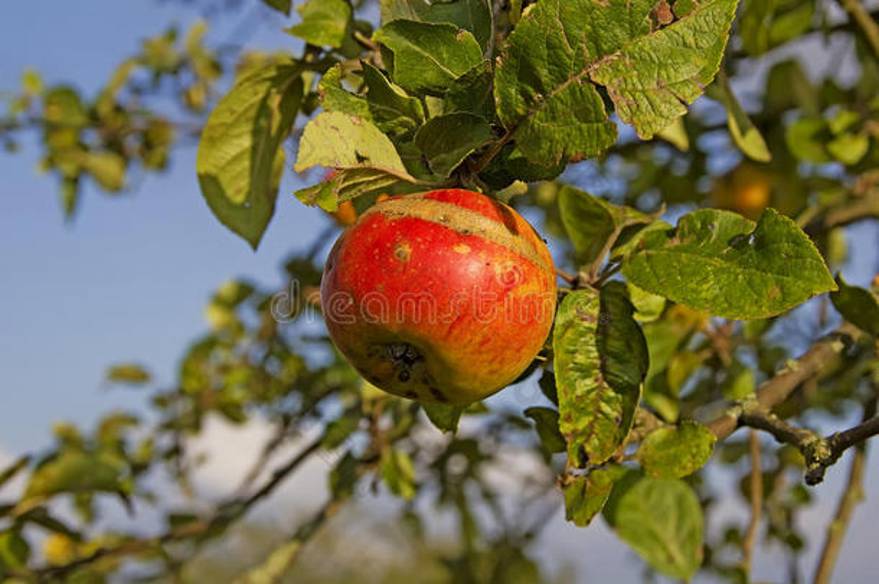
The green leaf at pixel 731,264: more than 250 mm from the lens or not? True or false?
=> true
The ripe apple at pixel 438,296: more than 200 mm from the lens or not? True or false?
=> true
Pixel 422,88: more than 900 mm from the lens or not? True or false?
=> false
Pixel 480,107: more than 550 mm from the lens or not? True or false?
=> false
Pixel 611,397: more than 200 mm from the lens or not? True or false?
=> true
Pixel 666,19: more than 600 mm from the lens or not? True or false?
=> false
